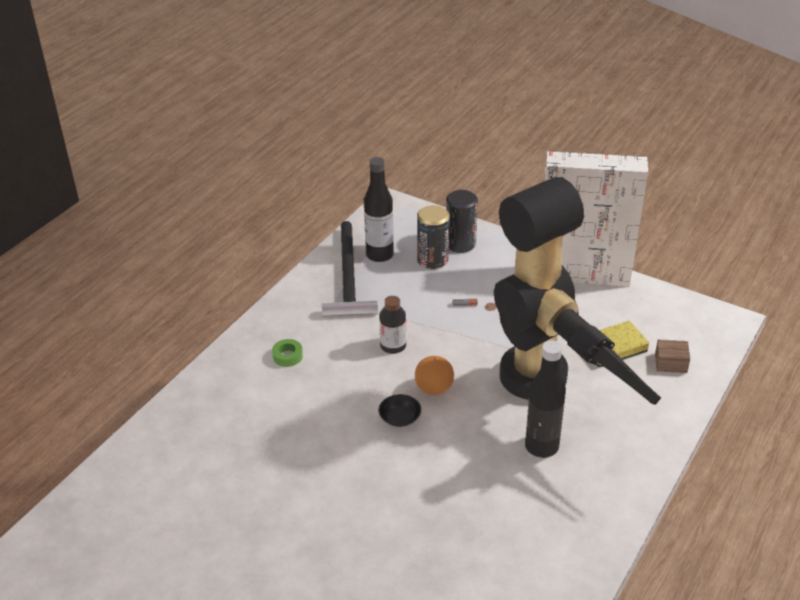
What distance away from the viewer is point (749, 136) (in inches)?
158.42

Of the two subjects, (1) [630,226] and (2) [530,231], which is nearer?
(2) [530,231]

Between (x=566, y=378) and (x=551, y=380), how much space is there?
22.4 centimetres

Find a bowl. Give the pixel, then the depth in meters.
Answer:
(399, 410), 1.964 meters

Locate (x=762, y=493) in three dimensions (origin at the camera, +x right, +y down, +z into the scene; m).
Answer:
(0.909, 0.485, 2.750)

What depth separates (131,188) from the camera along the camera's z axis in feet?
12.521

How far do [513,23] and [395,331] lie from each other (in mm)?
3015

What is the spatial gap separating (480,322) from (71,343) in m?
1.544

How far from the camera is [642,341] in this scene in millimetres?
2064

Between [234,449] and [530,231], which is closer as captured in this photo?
[530,231]

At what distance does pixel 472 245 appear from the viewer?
2312 millimetres

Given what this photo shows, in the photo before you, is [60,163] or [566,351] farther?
[60,163]

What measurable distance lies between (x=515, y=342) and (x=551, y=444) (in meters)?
0.192

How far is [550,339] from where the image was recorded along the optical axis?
192.6 centimetres

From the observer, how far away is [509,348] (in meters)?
2.091

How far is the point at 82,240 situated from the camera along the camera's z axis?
3.590 meters

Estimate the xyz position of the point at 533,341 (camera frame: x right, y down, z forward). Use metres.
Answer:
(0.229, 0.071, 1.879)

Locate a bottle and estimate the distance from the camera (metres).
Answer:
[378, 215], 2.220 metres

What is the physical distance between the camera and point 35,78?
340.2cm
